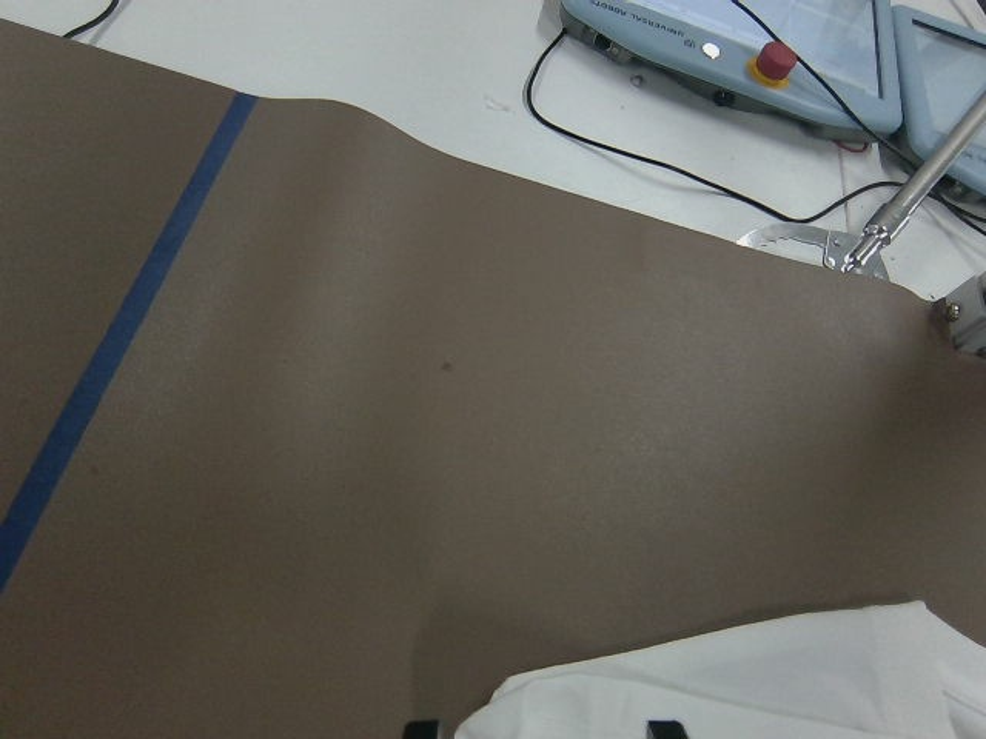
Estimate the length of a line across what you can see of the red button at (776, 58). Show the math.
Physical size ≈ 2.7 cm
Endpoints: (764, 76), (786, 46)
Size in the image = √((786 - 764)² + (76 - 46)²) = 37 px
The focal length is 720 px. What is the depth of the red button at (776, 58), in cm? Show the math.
Depth = focal length · physical size / size in the image = 720 · 2.7 / 37 = 52.5 cm
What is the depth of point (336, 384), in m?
0.278
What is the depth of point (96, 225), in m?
0.287
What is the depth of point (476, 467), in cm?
27.5
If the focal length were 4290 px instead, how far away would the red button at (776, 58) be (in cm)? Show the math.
Depth = focal length · physical size / size in the image = 4290 · 2.7 / 37 = 313.1 cm
